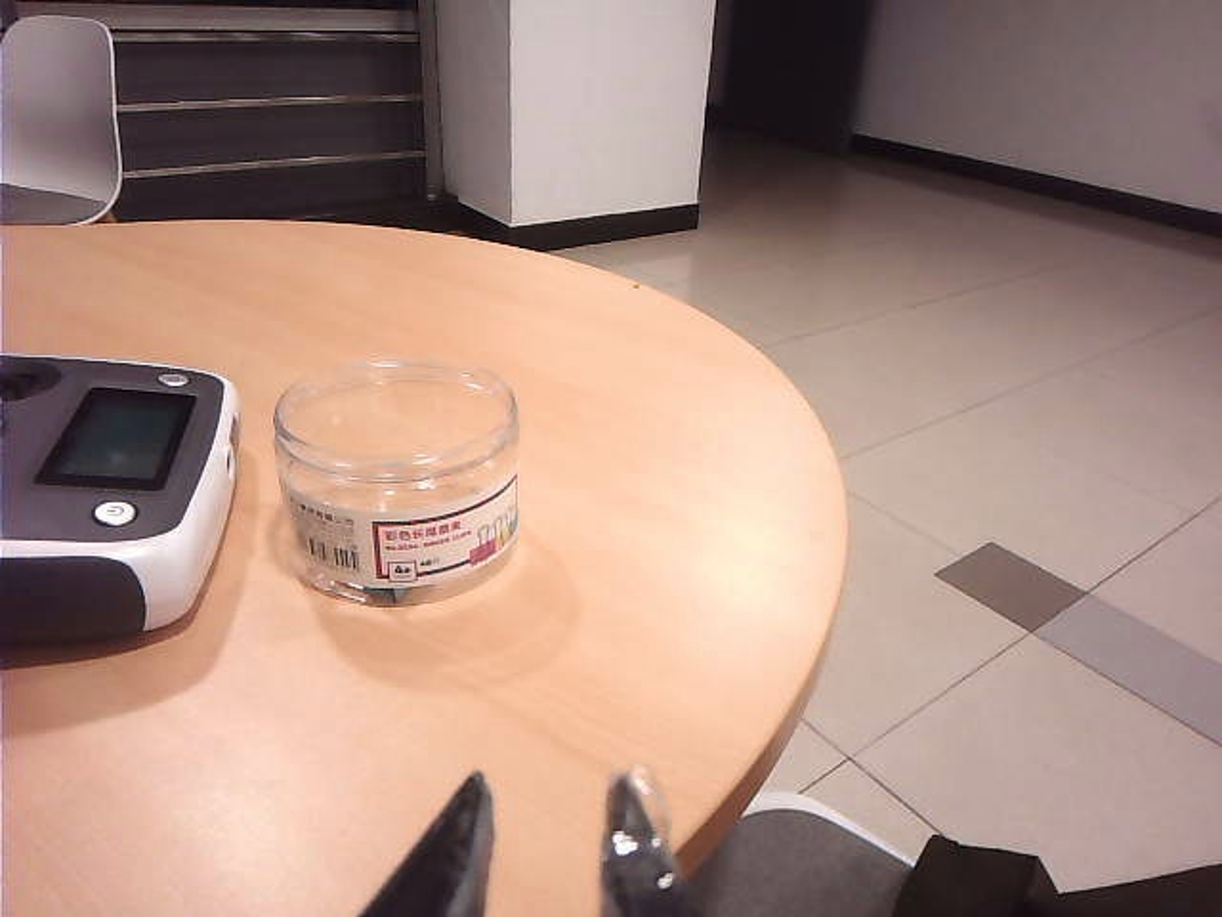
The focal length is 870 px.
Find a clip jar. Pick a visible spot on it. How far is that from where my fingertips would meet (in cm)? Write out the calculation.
Where the fingertips would meet: pixel (540, 794), depth ≈ 9.6 cm
Clip jar: pixel (379, 545), depth ≈ 33.5 cm
Forward = object depth − fingertip depth = 33.5 − 9.6 = 23.9 cm
Right of the fingertips ≈ -8.5 cm
Down from the fingertips ≈ -0.3 cm
Total distance = √(forward² + right² + down²) = √(23.9² + (-8.5)² + (-0.3)²) = 25.4 cm
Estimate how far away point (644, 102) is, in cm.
320.6
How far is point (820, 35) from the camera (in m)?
4.974
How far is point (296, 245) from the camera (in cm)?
74.9
